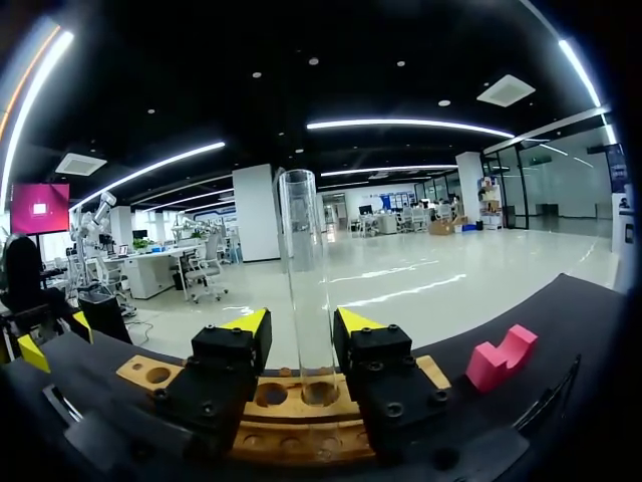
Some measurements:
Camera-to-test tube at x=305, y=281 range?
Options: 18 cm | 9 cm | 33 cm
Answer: 9 cm
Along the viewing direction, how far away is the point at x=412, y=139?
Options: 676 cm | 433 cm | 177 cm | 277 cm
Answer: 433 cm
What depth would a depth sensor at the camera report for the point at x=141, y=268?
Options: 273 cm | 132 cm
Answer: 273 cm
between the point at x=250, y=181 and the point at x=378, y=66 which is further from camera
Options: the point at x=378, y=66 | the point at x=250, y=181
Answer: the point at x=250, y=181
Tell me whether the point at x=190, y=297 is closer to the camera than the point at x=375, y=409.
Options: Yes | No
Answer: No
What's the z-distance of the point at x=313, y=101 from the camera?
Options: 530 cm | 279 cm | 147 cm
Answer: 279 cm
